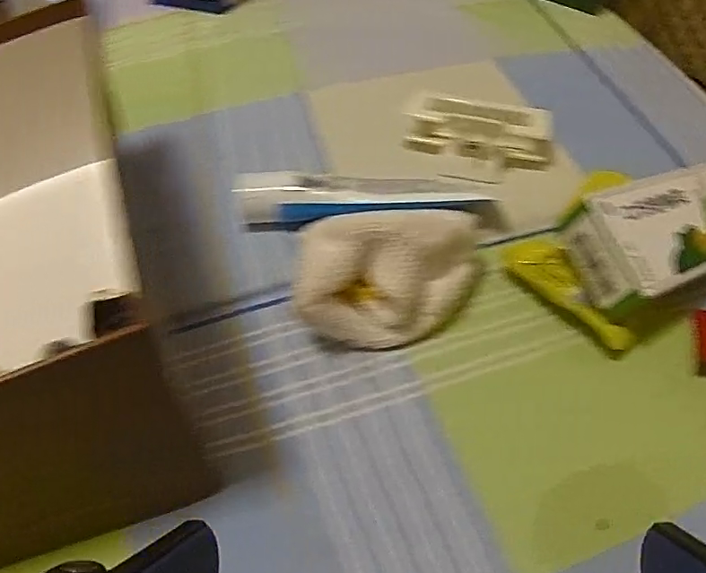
(1) Estimate the distance between the camera and the surface at (390, 26). Answer in a sentence.
Solution: The surface at (390, 26) appears at a camera distance of 50.3 centimeters.
(2) The surface at (449, 188) is how far from the camera? Answer in a sentence.
Solution: The estimated depth of the surface at (449, 188) from the camera is 35.8 centimeters.
(3) What is the distance between the camera and the surface at (597, 435)? Answer in a sentence.
Solution: The z-distance from the camera to the surface at (597, 435) is 27.2 centimeters.
(4) How far does the surface at (416, 154) lie from the point of view of this shot? Answer in a sentence.
Solution: The camera sees the surface at (416, 154) at a depth of 39.7 centimeters.
(5) Which sits further from the lens, the surface at (406, 61) or the surface at (203, 495)? Answer in a sentence.
Solution: Measured from the camera, the farther of the surface at (203, 495) and the surface at (406, 61) is the surface at (406, 61).
